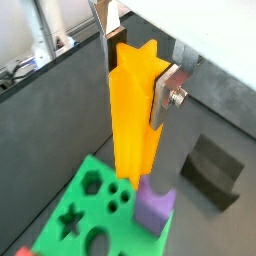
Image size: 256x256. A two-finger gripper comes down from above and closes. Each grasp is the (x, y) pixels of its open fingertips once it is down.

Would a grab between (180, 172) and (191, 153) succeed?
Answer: No

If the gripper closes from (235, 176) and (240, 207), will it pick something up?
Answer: No

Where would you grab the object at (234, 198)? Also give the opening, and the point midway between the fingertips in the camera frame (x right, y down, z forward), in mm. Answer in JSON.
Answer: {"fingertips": [[203, 199], [214, 179]], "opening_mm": 55, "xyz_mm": [205, 109, 377]}

